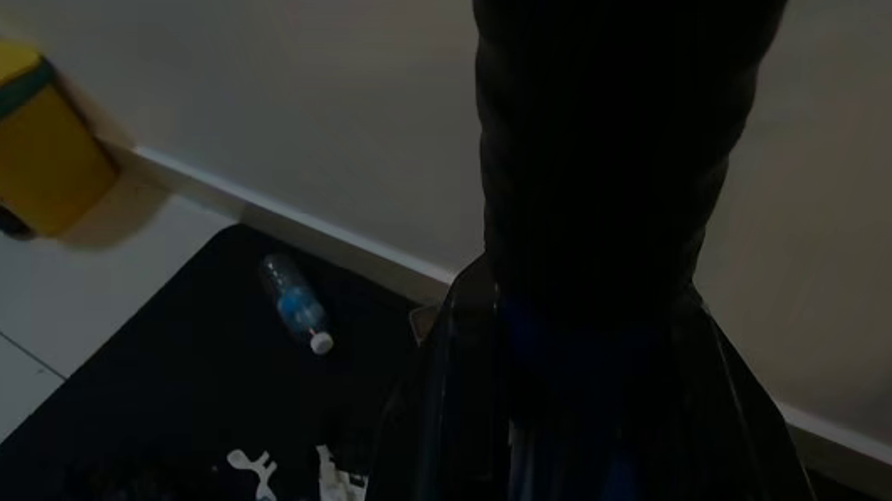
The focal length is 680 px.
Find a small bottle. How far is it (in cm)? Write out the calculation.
Pixel: (288, 288)
Edge pixels: (279, 315), (313, 294)
Apparent size = sqrt((313 - 279)**2 + (315 - 294)**2) = 40 px
Physical size ~ 5.5 cm
Depth = focal length * physical size / apparent size = 680 * 5.5 / 40 = 93.5 cm
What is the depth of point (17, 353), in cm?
106.8
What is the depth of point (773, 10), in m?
0.06
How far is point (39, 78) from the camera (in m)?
1.12
